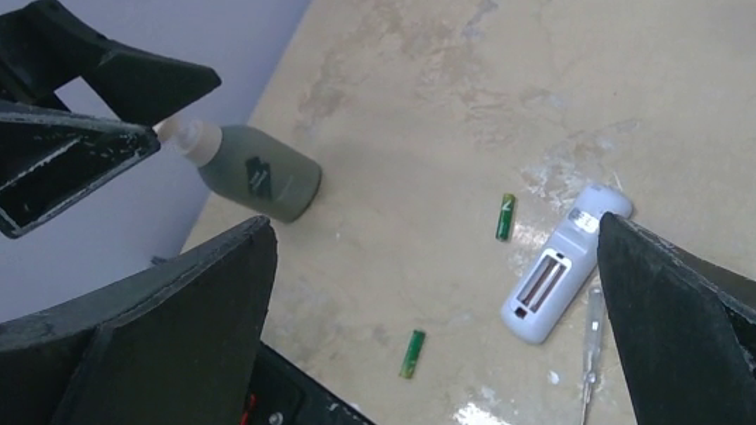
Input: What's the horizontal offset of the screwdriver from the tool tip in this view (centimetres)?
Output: right: 12.2 cm
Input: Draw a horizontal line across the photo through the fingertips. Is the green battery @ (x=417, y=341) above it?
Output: no
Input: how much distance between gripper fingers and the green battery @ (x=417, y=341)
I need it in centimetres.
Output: 39.1 cm
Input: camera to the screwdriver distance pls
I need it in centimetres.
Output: 42.7 cm
